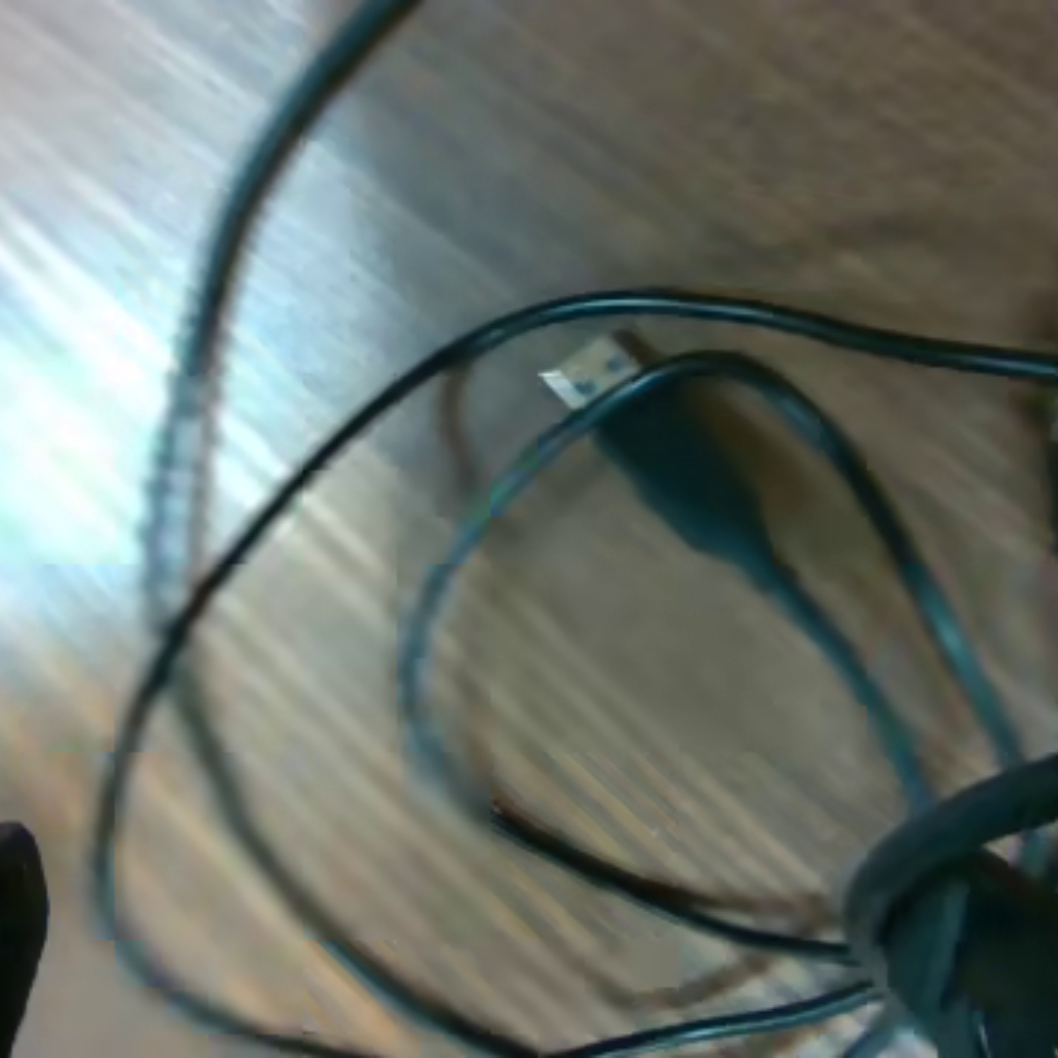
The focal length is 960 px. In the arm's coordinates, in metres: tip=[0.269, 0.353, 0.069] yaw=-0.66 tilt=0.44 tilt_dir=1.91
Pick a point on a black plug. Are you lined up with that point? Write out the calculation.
Black plug: at (683, 468)
Where the gripper would land: (646, 647)
Error right in the image ≈ 0.005 m
Error up in the image ≈ 0.032 m
Image right, in the arm's axes = (cos(yaw), sin(yaw)) = (cos(-0.66), sin(-0.66)) = (0.790, -0.613)
Image up, in the arm's axes = (-sin(yaw), cos(yaw)) = (0.613, 0.790)
Move = error right * image right + error up * image up = 0.005 * (0.790, -0.613) + 0.032 * (0.613, 0.790) = (0.024, 0.022) m
New position = tip + move = (0.269, 0.353) + (0.024, 0.022) = (0.293, 0.375) m
Distance to move = sqrt(0.024^2 + 0.022^2) = 0.033 m
Lined up (within 0.02 m)? 0.033 >= 0.02, so no
